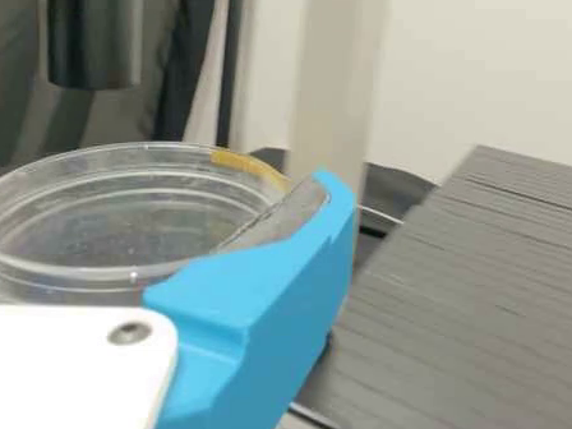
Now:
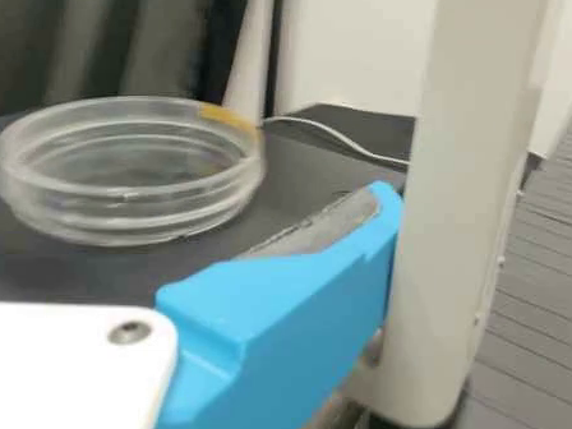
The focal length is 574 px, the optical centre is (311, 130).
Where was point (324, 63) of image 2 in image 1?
[271, 110]
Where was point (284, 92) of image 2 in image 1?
[237, 137]
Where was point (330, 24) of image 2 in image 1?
[276, 77]
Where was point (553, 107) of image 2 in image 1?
[466, 151]
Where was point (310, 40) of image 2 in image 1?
[259, 90]
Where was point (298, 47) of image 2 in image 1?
[248, 96]
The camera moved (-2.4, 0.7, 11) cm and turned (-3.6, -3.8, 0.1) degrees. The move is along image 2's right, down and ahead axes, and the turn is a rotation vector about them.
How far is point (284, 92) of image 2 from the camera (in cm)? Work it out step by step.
In image 1: (237, 137)
Lens distortion: small
Corrected for the turn = (237, 137) rotated by (3.6, 3.8, -0.1) degrees = (275, 101)
Shift in x = 275 - 284 = -9 px, too small to triangulate
Depth ≈ 97.9 cm
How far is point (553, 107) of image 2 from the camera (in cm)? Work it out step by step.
In image 1: (466, 151)
Lens distortion: small
Corrected for the turn = (466, 151) rotated by (3.6, 3.8, -0.1) degrees = (508, 115)
Shift in x = 508 - 553 = -45 px
Pixels from centre = 508 - 311 = 197 px
Depth = (focal length * move right - pixels from centre * move ahead) / shift = (574 * (-2.4) - 197 * 11) / (-45) = (-1377.6 - 2167) / (-45) = -3544.6 / (-45) = 78.8 cm
